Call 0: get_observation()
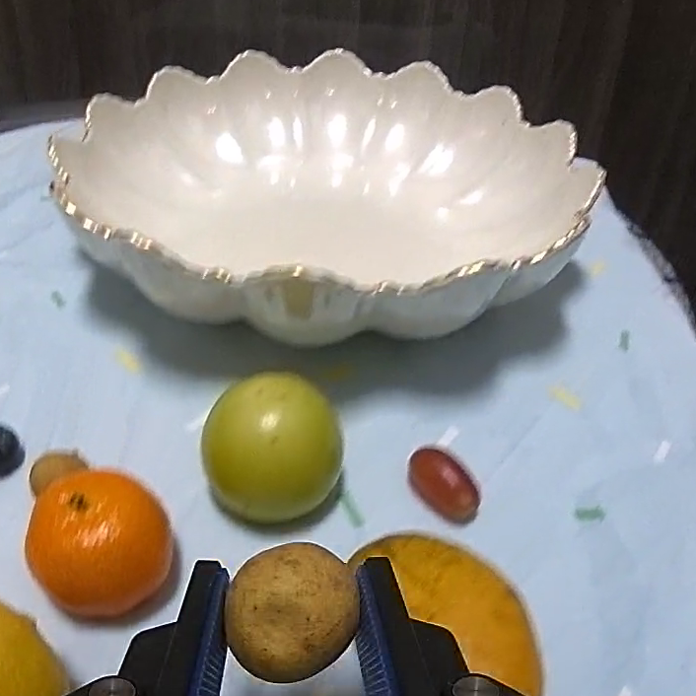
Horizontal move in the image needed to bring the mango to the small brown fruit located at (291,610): left.
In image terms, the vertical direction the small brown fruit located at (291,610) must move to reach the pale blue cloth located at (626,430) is up.
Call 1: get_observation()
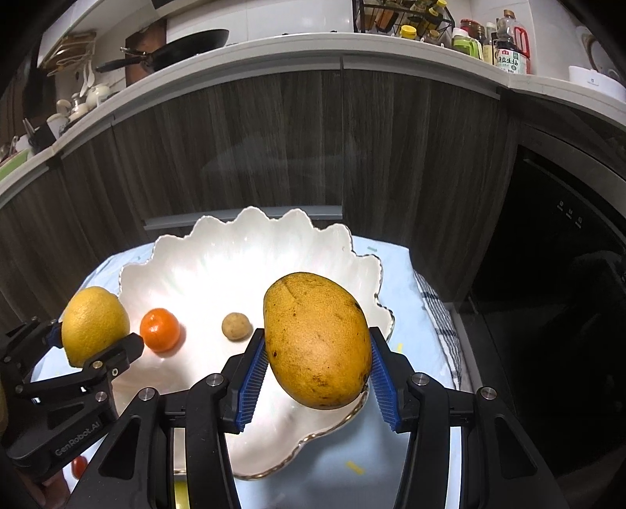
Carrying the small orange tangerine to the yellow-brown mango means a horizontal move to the right in the frame.
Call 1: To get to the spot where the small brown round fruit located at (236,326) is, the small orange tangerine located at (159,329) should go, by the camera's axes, 8 cm right, 1 cm up and 2 cm forward.
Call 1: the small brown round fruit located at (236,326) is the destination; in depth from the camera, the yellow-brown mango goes farther
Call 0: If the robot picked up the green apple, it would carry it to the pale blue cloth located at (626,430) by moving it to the right in the frame.
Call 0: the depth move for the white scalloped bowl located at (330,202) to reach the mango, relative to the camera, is closer
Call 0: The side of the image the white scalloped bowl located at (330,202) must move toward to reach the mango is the right.
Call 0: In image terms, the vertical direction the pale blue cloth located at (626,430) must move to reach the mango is down.
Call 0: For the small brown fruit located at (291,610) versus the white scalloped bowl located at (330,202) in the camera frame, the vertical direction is down.
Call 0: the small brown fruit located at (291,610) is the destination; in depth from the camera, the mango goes closer
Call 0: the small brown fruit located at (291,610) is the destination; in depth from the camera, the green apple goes closer
